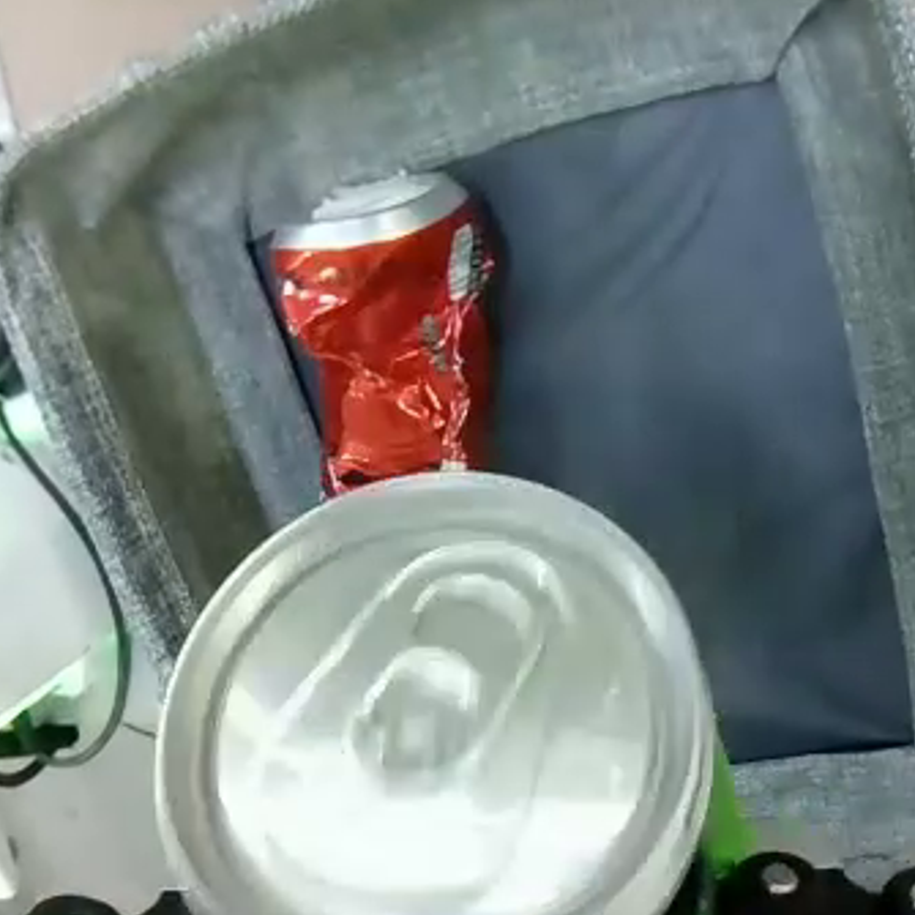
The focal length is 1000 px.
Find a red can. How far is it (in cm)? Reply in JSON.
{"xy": [383, 274], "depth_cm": 23.3}
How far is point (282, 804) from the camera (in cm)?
9.7
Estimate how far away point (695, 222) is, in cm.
24.7
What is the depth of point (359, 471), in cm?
26.5
